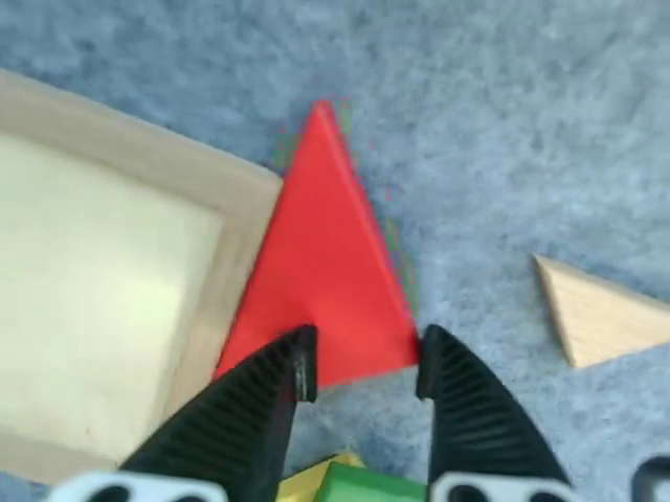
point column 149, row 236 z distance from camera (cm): 12.1
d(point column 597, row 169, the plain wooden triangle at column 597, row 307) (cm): 3.4
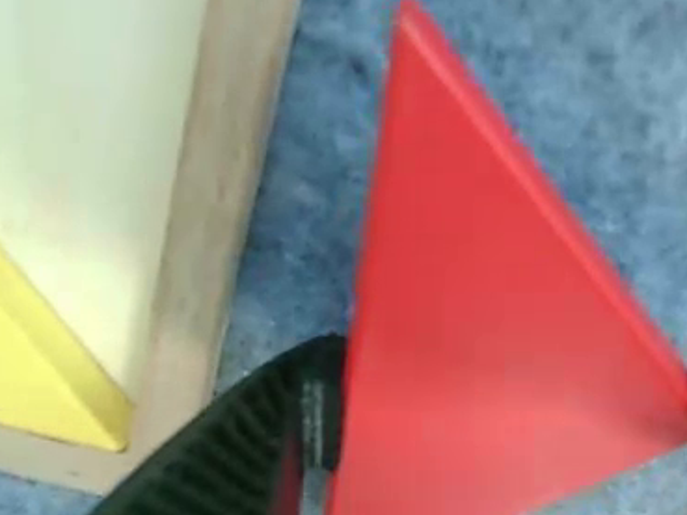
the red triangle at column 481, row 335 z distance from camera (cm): 10.0
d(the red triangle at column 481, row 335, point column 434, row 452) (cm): 2.1
